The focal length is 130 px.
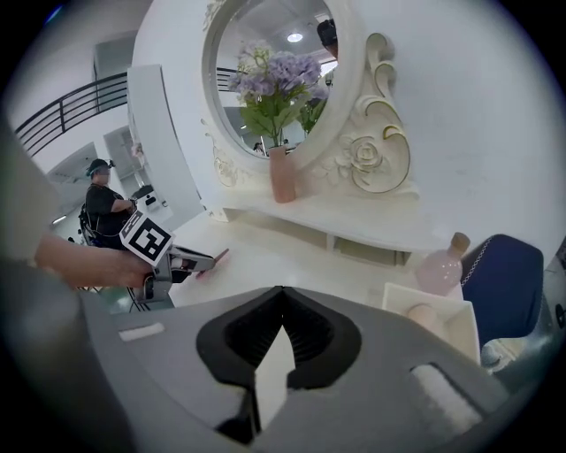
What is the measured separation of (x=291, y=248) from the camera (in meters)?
0.32

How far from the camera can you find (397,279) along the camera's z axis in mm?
187

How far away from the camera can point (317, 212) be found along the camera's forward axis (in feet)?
0.87

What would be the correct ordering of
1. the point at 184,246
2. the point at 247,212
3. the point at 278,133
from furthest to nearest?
the point at 247,212
the point at 184,246
the point at 278,133

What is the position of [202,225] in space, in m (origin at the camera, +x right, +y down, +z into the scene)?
(-0.351, 0.015, 0.535)

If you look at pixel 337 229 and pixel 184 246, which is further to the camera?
pixel 184 246

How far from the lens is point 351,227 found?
0.669 feet

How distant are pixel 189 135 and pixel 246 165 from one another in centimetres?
50.2

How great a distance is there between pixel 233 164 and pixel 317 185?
33.4 cm

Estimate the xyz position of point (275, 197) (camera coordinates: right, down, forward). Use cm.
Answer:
(-1.8, -6.2, 33.8)

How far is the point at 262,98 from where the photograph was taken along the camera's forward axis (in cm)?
17.1

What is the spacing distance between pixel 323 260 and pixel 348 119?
284mm

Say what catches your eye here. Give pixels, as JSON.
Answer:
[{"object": "open white box", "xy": [455, 329]}, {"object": "pink bottle", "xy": [439, 264]}]

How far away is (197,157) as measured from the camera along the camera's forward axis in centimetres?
63.7

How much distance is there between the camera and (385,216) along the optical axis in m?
0.21

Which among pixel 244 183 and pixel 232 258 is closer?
pixel 232 258

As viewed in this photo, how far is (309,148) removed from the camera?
0.27 m

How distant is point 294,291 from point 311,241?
23.8cm
